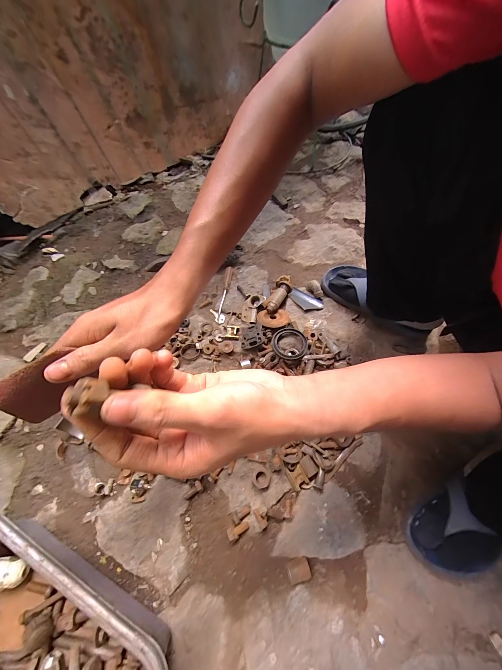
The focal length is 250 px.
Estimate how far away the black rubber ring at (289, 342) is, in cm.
53.1
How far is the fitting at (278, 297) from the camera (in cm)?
58.1
